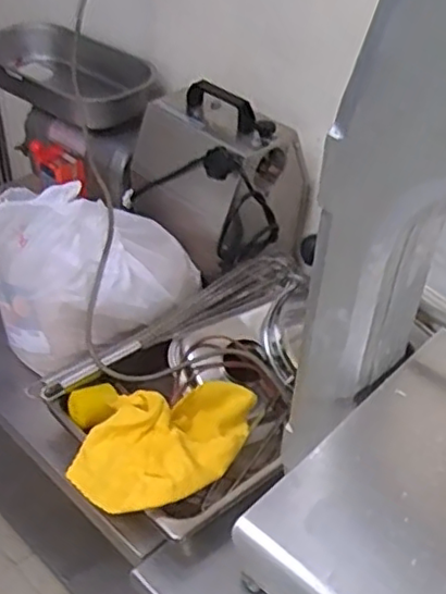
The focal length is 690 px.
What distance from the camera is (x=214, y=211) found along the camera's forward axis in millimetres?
1125

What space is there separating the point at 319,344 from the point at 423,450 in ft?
0.407

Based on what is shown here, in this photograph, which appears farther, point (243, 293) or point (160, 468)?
point (243, 293)

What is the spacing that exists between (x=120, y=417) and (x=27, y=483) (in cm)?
102.8

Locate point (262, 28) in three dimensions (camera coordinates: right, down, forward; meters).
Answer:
(0.070, -0.476, 1.310)

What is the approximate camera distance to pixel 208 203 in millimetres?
1133

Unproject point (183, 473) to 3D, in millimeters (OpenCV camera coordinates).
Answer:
(-51, 227, 852)

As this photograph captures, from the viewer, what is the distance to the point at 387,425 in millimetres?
560

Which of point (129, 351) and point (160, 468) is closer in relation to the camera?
point (160, 468)

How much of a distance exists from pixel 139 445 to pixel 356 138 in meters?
0.556

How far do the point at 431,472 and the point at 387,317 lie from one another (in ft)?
0.420

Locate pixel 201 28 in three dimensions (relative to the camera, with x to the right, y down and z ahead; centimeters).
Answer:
(-4.1, -48.3, 132.5)

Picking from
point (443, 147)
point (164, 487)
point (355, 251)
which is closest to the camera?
point (443, 147)

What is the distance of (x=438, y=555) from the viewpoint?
1.559 feet

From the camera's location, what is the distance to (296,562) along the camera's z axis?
1.517ft

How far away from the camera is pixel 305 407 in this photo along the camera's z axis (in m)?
0.645

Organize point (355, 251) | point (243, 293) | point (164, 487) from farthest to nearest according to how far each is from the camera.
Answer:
1. point (243, 293)
2. point (164, 487)
3. point (355, 251)

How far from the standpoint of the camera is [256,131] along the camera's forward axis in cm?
112.5

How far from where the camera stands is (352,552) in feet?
1.560

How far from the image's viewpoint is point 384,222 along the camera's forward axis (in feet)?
1.579

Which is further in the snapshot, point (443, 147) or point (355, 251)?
point (355, 251)

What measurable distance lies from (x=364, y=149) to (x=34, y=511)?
1.621 meters

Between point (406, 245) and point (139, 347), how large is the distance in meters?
0.609
